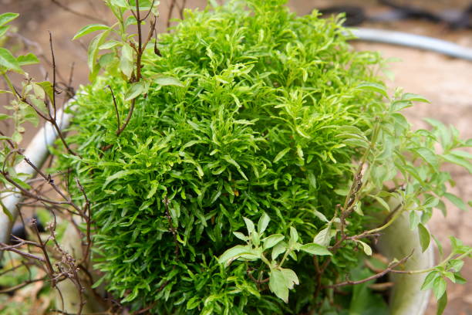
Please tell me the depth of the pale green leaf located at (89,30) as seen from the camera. 618 millimeters
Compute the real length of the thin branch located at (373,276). 92 millimeters
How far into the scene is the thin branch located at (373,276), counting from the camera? 679 millimeters
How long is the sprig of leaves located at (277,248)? 87 millimeters
